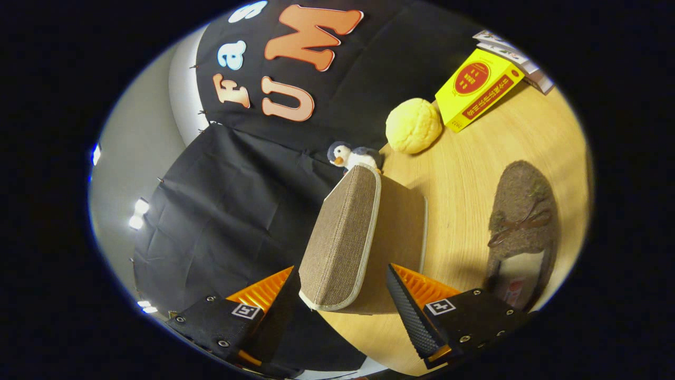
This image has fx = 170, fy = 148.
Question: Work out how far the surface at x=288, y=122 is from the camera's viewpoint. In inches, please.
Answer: 35.7

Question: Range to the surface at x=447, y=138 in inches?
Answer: 13.1

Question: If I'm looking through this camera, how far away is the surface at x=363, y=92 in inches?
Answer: 22.7

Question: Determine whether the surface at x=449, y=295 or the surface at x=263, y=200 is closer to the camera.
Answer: surface at x=449, y=295

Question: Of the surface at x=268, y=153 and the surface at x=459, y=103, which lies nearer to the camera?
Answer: surface at x=459, y=103

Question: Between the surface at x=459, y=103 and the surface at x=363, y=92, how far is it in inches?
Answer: 17.5

